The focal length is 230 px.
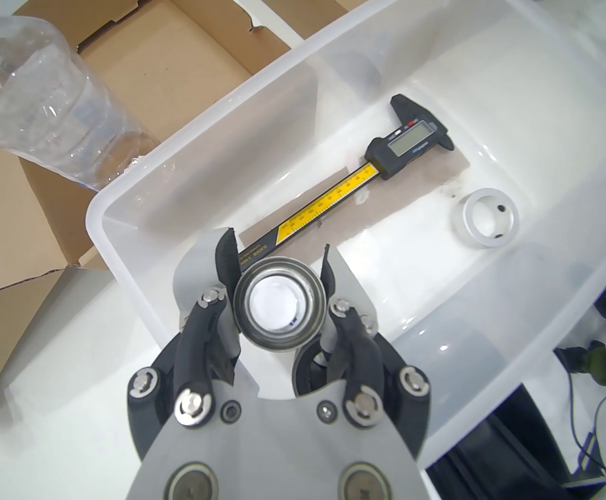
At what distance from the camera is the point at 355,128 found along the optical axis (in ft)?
0.70

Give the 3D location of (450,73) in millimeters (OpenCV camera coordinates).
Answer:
(167, -184, 216)

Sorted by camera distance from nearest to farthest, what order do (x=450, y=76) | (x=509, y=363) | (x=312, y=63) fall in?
(x=509, y=363)
(x=312, y=63)
(x=450, y=76)

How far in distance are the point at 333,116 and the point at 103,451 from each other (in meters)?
0.37

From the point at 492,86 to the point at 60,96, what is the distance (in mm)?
355

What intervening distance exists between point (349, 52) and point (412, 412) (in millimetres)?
187

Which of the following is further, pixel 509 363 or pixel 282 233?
pixel 282 233

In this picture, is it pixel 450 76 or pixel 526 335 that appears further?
pixel 450 76

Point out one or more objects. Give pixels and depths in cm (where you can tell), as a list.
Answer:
- steel bearing (284, 338): 10.3 cm
- clear bin (200, 156)
- silver ring (467, 217)
- caliper (332, 193): 19.7 cm

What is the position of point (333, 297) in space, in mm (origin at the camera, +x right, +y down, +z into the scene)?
(20, 19, 99)

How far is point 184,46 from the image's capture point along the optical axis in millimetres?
240

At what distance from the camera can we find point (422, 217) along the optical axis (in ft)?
0.65

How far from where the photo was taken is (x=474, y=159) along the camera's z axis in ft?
0.66

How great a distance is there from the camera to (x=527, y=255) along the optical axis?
0.538 ft

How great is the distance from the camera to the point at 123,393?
0.20 m

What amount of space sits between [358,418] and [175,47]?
0.36 metres

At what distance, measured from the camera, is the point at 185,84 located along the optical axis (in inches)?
9.18

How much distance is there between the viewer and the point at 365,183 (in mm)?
199
